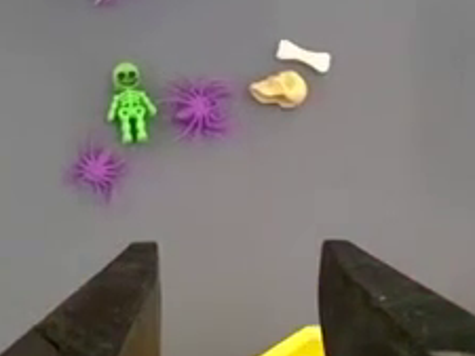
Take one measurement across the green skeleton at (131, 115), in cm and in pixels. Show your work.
Actual size ~ 3.5 cm
Edge pixels: (131, 64), (131, 144)
Size in pixels = 144 - 64 = 80 px
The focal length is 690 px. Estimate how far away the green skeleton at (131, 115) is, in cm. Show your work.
Depth = focal length * actual size / size in pixels = 690 * 3.5 / 80 = 30.2 cm
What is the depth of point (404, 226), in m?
0.31
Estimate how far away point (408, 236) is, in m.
0.31
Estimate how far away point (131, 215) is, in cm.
29.8
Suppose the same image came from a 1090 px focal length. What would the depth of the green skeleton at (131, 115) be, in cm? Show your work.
Depth = focal length * actual size / size in pixels = 1090 * 3.5 / 80 = 47.7 cm
